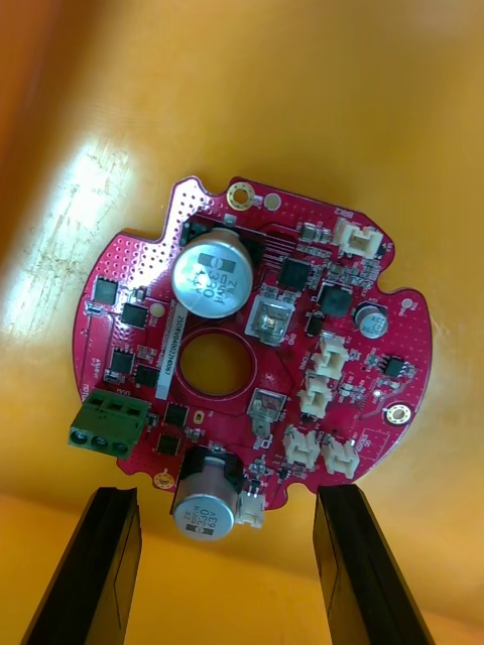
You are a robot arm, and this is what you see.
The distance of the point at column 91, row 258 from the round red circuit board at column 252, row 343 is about 0.045 metres.
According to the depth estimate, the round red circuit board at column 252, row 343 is 0.099 metres from the camera.
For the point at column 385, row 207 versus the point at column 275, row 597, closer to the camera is the point at column 385, row 207.
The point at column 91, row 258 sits 0.096 metres from the camera.
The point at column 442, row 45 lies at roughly 0.085 metres from the camera.
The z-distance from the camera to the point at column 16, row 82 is 0.079 metres.
